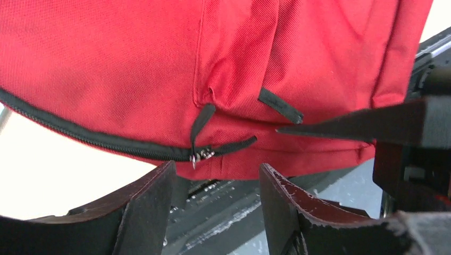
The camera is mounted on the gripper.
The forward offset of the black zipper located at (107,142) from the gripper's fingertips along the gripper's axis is 2.9 centimeters.
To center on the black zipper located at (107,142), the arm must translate left.
